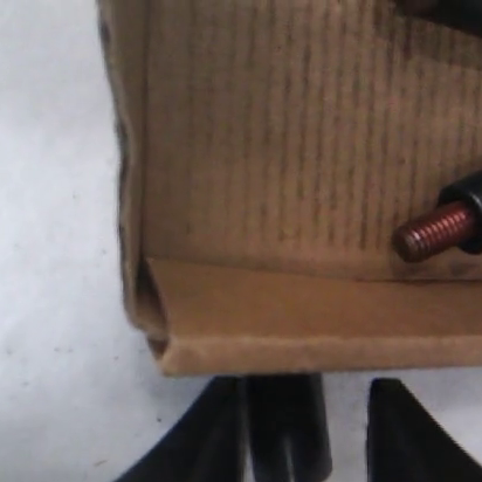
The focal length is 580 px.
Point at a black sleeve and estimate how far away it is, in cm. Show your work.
Pixel: (286, 439)
Endpoints: (249, 437), (327, 429)
Apparent size = √((327 − 249)² + (437 − 429)²) = 78 px
True size ≈ 1.7 cm
Depth = focal length × true size / apparent size = 580 × 1.7 / 78 = 12.6 cm
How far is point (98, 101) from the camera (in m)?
0.113
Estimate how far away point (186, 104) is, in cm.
11.8
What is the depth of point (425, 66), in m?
0.137
